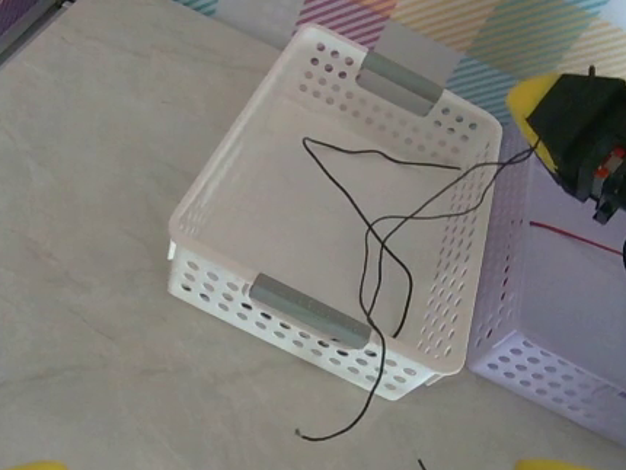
Point (x=77, y=210) to the purple basket seen at (x=585, y=376), how far?
approx. 39.6 centimetres

Work out how far the white basket seen at (x=222, y=288) is from the camera's viewpoint.
approx. 37.9 centimetres

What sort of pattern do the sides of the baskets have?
The sides are covered in rows of small holes.

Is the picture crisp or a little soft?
It looks a little soft, without much fine detail.

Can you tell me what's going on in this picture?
Seen from above, a white basket with grey handles sits beside a purple one, with dark wires in and hanging over the white basket, a red wire in the purple one, and a black and yellow gripper part at the right.

